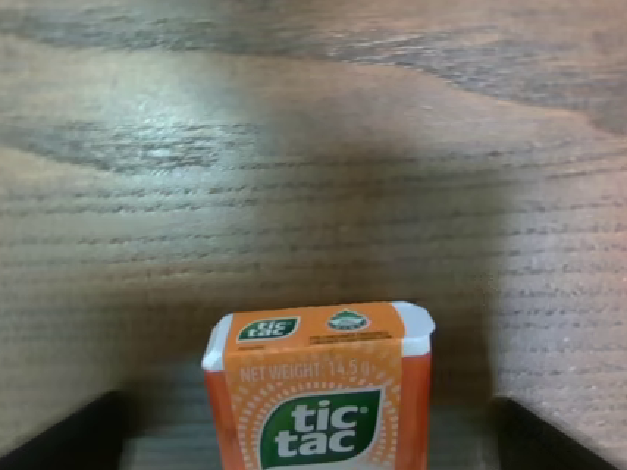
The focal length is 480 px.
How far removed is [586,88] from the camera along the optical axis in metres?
0.080

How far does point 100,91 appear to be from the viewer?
7.7 cm

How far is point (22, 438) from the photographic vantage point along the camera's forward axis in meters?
0.095

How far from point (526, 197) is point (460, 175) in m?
0.013

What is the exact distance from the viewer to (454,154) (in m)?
0.082

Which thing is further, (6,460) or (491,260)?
(491,260)

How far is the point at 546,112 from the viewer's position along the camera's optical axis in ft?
0.264

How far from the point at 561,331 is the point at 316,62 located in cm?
6.7

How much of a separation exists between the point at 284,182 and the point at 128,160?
0.027m

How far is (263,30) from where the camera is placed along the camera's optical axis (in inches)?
2.99

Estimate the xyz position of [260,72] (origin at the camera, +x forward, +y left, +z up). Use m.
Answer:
(0.078, 0.009, 0.026)

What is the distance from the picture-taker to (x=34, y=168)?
0.264ft

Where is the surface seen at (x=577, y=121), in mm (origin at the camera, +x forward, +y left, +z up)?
(81, -44, 19)

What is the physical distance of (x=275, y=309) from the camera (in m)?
0.088

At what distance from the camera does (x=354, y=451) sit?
80mm

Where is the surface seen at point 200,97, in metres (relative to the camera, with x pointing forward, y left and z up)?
(0.078, 0.019, 0.023)

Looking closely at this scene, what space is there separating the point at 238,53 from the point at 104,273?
0.046 m

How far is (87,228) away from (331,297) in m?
0.046

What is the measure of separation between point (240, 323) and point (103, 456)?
3.7 cm
